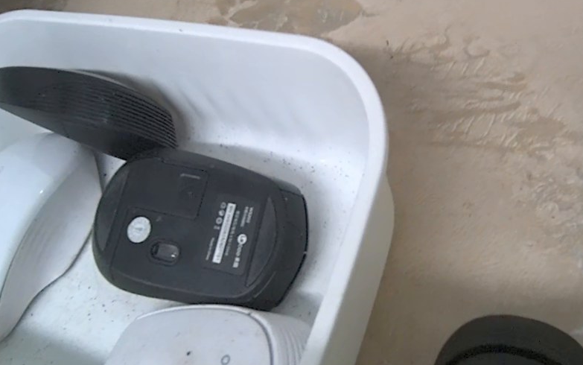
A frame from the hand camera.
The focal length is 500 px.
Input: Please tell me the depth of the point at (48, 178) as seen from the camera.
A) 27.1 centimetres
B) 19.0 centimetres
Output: A
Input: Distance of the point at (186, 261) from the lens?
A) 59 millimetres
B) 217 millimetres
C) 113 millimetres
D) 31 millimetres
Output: B
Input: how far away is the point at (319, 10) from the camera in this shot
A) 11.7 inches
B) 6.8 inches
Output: A
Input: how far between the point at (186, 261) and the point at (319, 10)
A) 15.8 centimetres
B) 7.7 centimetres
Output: A
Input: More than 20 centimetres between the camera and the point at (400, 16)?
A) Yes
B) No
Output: A
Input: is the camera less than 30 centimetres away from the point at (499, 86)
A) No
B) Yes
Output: B
